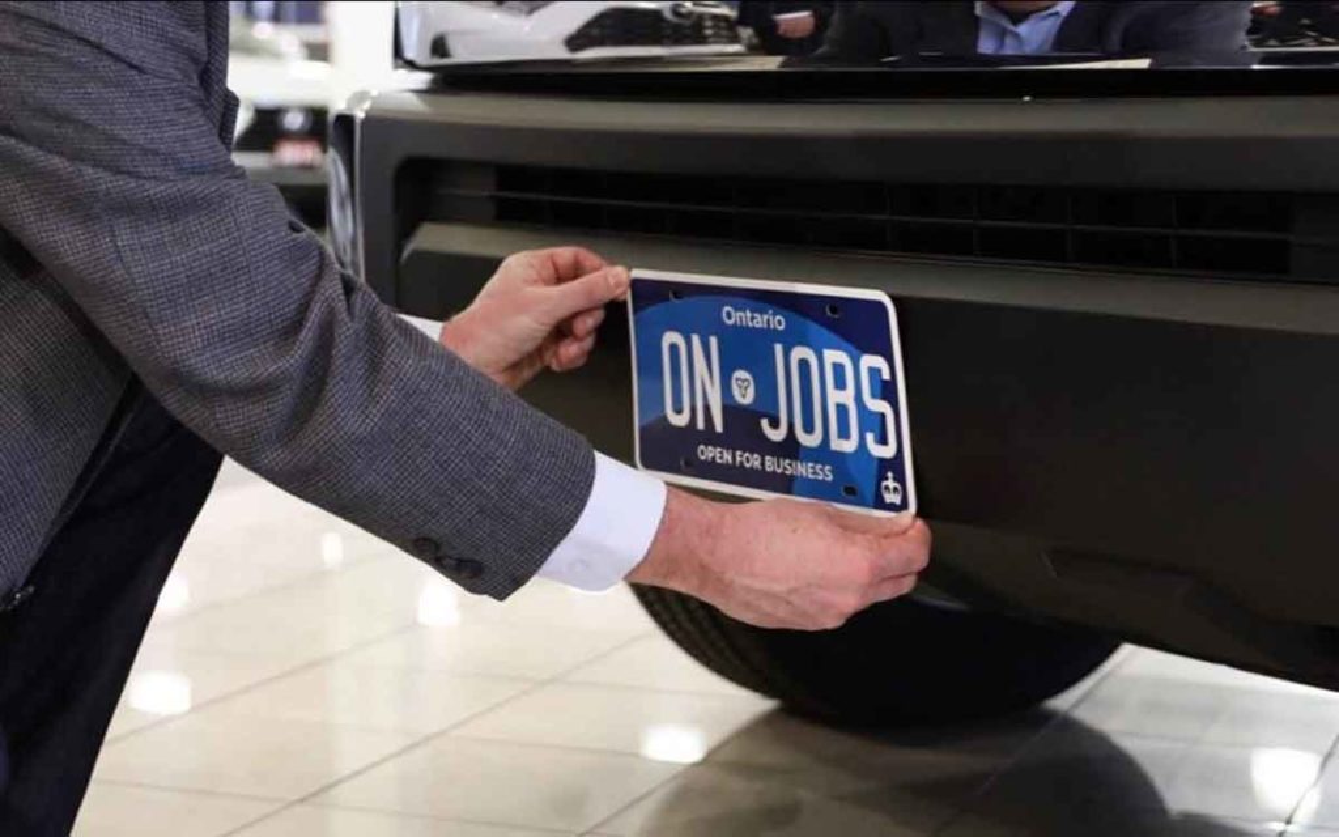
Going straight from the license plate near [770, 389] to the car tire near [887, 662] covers seventy-three centimetres.
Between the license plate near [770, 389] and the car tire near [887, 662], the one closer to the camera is the license plate.
